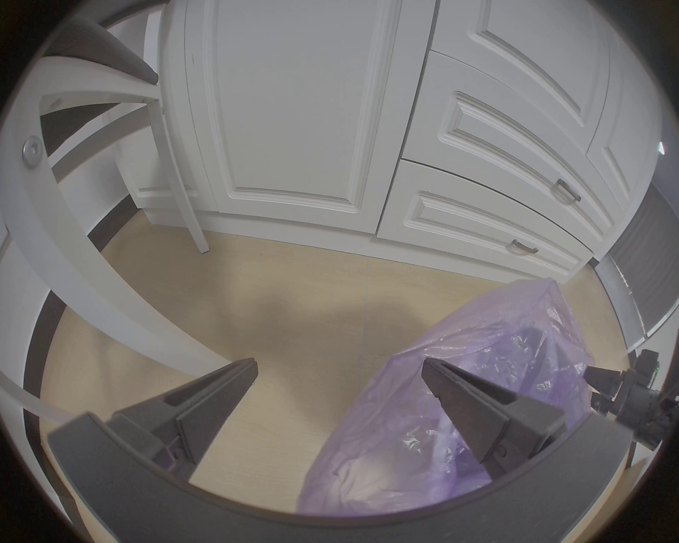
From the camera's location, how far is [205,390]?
0.05 metres

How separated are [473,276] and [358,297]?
0.38 metres

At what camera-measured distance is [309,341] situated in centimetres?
33.3

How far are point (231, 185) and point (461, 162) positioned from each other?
470 mm

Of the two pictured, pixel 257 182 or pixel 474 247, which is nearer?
pixel 257 182

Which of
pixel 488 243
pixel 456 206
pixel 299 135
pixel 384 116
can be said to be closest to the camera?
pixel 384 116

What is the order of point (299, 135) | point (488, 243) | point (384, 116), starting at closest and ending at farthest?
point (384, 116) < point (299, 135) < point (488, 243)

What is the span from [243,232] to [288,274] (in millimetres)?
197

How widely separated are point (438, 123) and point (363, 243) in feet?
0.99

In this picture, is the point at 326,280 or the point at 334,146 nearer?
the point at 334,146

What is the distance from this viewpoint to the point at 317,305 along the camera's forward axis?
15.01 inches

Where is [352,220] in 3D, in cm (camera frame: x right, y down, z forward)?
(2.8, -11.2, 39.2)

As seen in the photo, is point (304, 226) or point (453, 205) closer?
point (453, 205)

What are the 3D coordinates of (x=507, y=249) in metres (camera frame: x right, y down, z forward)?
(0.442, -0.060, 0.372)

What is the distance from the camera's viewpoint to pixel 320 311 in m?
0.37

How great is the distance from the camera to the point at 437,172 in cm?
28.0

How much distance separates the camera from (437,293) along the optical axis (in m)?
0.43

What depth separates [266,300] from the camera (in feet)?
1.23

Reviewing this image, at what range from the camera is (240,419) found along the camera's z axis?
229mm

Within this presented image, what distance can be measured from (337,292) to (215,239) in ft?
1.28

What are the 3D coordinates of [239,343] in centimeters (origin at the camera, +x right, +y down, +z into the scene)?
(-19.1, 13.7, 31.0)

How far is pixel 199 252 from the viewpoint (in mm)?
435

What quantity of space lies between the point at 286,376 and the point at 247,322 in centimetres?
13.4
